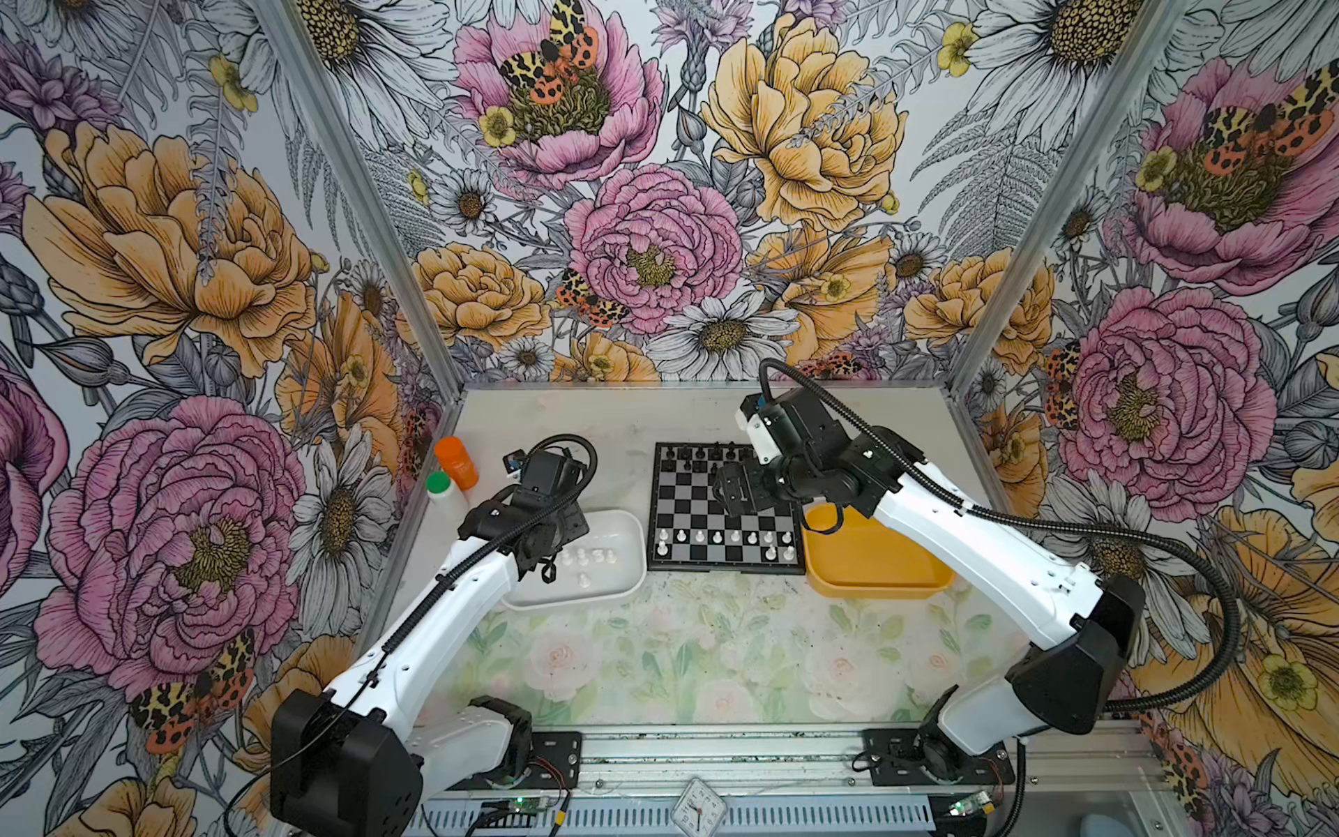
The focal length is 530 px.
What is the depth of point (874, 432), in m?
0.543
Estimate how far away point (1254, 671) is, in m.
0.632
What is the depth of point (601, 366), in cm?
125.7
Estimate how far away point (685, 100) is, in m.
0.838
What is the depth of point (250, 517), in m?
0.693
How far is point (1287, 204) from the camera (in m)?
0.599
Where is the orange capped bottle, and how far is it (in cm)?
(452, 452), 98.7 cm
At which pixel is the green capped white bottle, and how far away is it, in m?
(443, 500), 0.952 m
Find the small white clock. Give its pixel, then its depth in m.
(698, 811), 0.695 m
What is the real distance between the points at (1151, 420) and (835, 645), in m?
0.572
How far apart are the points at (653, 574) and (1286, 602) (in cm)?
81.5
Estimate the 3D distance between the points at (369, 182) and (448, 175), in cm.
13.5
